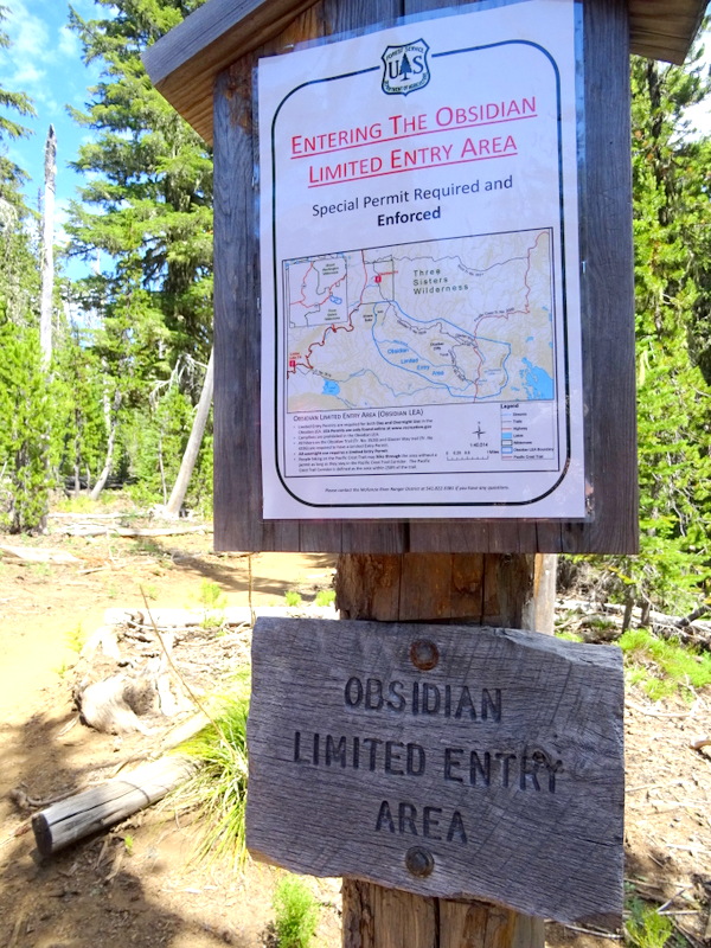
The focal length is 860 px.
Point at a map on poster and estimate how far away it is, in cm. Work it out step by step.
Pixel: (421, 325)
Opposite edges: (288, 339), (551, 308)
Size in the image = sqrt((551 - 288)^2 + (339 - 308)^2) = 265 px
Actual size: about 23.6 cm
Distance from the camera = focal length * actual size / size in the image = 860 * 23.6 / 265 = 76.6 cm
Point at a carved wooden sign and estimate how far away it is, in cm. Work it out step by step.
Pixel: (439, 761)
Opposite edges: (250, 715), (620, 807)
Size in the image = sqrt((620 - 250)^2 + (807 - 715)^2) = 381 px
Actual size: about 34.5 cm
Distance from the camera = focal length * actual size / size in the image = 860 * 34.5 / 381 = 77.9 cm
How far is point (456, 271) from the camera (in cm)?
76.2
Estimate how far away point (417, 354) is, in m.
0.771
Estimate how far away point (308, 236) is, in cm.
79.9
